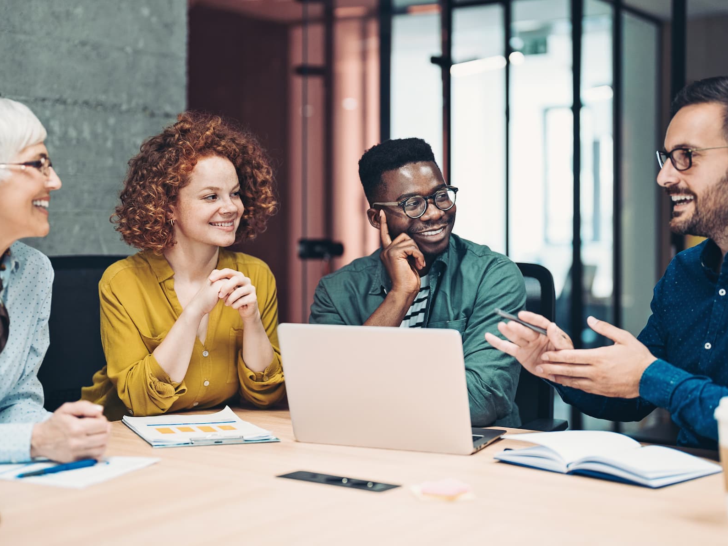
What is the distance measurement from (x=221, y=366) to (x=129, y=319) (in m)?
0.26

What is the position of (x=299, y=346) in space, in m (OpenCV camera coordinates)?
(-0.12, 0.14, 1.68)

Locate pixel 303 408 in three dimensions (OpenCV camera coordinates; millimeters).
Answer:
(-119, 268, 1719)

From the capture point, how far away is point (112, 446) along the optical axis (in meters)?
1.71

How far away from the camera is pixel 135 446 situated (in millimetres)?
1710

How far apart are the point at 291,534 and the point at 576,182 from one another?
3.22 m

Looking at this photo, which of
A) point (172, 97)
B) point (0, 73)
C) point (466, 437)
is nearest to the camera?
point (466, 437)

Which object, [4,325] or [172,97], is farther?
[172,97]

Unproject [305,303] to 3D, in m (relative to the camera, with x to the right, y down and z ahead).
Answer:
(-0.27, 0.14, 4.07)

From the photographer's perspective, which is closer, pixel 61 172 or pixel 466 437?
pixel 466 437

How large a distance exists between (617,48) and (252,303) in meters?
3.28

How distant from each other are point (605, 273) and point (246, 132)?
10.6 ft

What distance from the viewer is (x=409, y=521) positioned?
49.5 inches

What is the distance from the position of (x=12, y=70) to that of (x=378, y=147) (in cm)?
119

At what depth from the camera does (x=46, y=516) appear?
4.13 ft

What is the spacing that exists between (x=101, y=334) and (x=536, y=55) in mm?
3207

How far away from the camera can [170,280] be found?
89.7 inches

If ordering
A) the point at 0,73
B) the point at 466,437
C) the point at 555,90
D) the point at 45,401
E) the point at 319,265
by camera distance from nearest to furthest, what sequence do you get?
the point at 466,437 < the point at 45,401 < the point at 0,73 < the point at 319,265 < the point at 555,90

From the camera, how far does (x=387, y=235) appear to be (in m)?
2.41

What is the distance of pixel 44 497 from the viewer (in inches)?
53.3

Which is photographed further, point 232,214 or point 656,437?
point 656,437

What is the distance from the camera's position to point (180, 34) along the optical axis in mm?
3283

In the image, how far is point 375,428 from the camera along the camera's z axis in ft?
5.47
